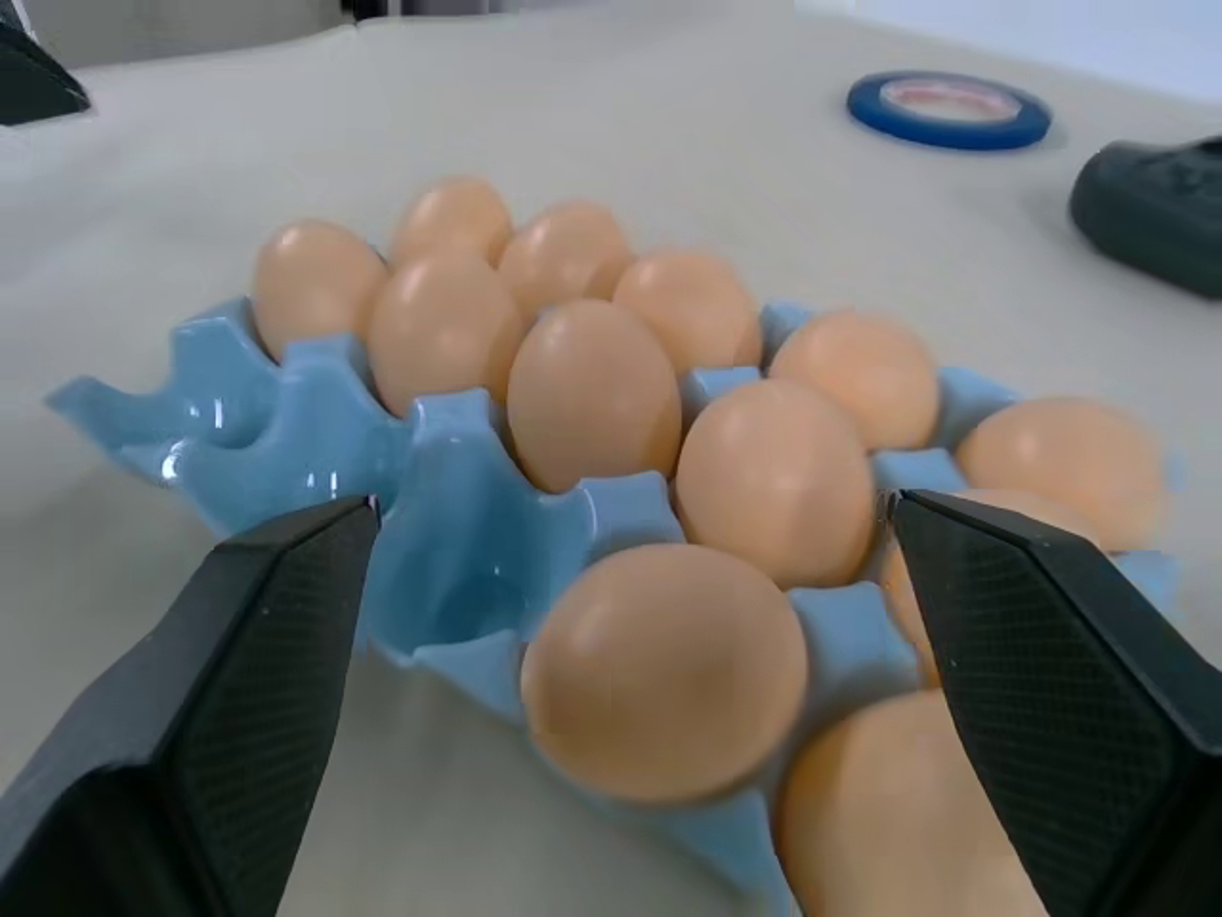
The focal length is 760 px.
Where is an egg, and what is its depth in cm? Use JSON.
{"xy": [663, 669], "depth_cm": 10.6}
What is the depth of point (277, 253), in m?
0.194
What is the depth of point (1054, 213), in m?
0.323
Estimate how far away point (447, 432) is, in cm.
15.5
